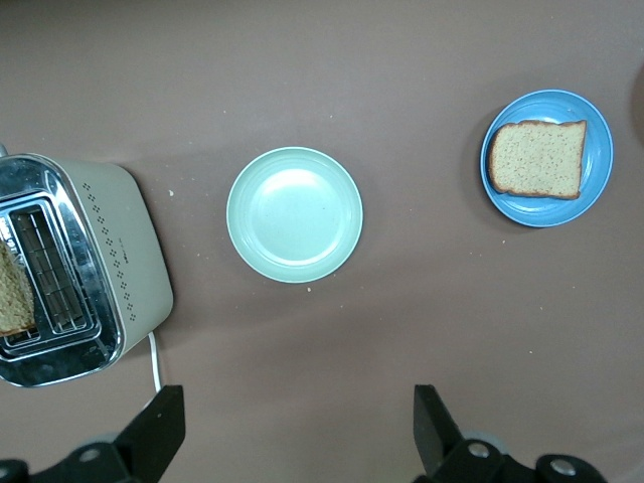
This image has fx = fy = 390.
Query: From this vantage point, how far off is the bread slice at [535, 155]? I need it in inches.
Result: I'd estimate 22.0 in.
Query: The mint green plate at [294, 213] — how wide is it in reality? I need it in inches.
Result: roughly 7.8 in
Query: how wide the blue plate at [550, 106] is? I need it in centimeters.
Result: I'd put it at 19.6 cm.
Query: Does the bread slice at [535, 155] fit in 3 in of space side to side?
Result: no
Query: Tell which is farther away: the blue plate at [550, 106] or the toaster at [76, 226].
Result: Looks like the blue plate.
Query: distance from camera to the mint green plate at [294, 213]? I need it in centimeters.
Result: Estimated at 58.4 cm.
